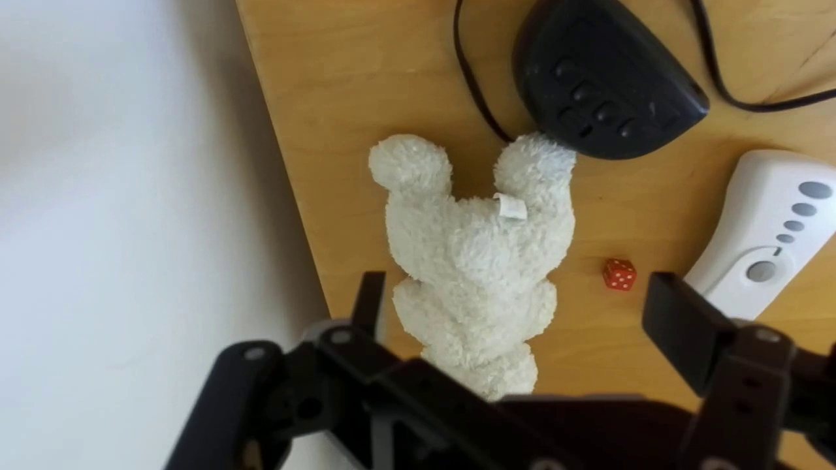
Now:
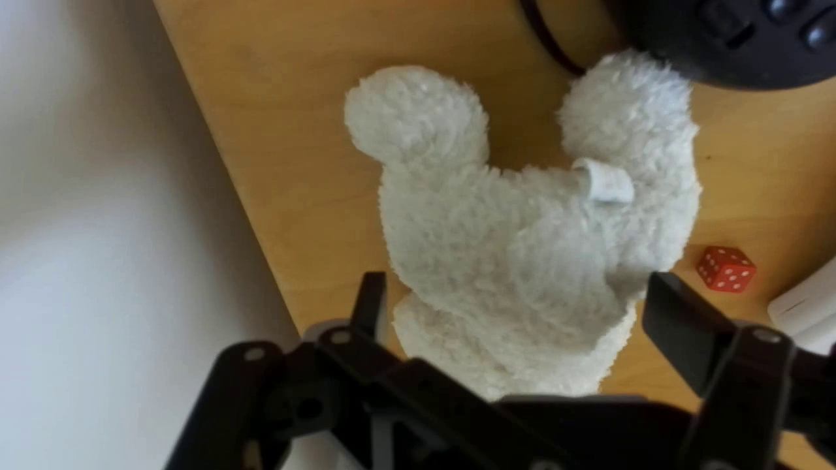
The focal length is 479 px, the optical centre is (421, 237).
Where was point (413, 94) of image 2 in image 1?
[408, 152]
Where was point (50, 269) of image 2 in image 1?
[184, 245]
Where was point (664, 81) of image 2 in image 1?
[552, 152]
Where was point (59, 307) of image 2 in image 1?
[186, 268]
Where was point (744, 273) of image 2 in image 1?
[629, 276]
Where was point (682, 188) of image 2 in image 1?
[558, 213]
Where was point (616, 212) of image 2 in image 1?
[517, 224]
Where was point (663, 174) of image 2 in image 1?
[546, 204]
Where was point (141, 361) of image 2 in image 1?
[224, 314]
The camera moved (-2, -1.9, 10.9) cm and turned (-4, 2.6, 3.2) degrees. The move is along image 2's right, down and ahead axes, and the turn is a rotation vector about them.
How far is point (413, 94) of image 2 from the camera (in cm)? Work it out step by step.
Match in image 1: (408, 152)
Lens distortion: small
With the camera's turn undone = (408, 152) rotated by (4, -2.6, -3.2) degrees = (380, 118)
Disparity in x = 380 - 413 = -33 px
Pixels from centre = 380 - 421 = -41 px
Depth = (focal length * move right - pixels from centre * move ahead) / disparity = (479 * (-2) - (-41) * 10.9) / (-33) = (-958 - (-446.9)) / (-33) = -511.1 / (-33) = 15.5 cm
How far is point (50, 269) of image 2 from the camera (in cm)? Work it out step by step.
Match in image 1: (184, 245)
Lens distortion: small
With the camera's turn undone = (184, 245) rotated by (4, -2.6, -3.2) degrees = (156, 226)
Disparity in x = 156 - 50 = 106 px
Pixels from centre = 156 - 421 = -265 px
Depth = (focal length * move right - pixels from centre * move ahead) / disparity = (479 * (-2) - (-265) * 10.9) / 106 = (-958 - (-2888.5)) / 106 = 1930.5 / 106 = 18.2 cm
